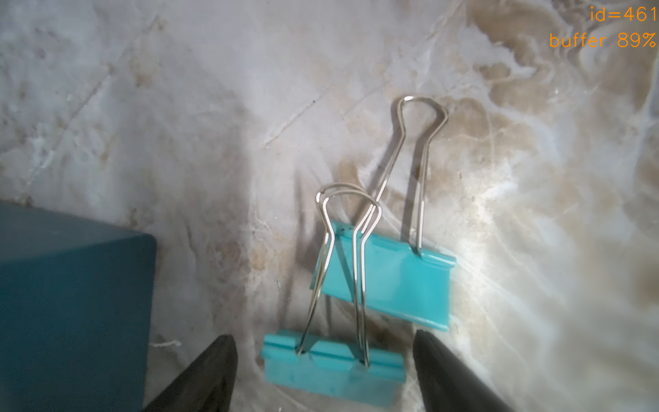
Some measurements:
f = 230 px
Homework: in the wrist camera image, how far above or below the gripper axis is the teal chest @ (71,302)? 31 mm up
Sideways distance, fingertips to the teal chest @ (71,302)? 81 mm left
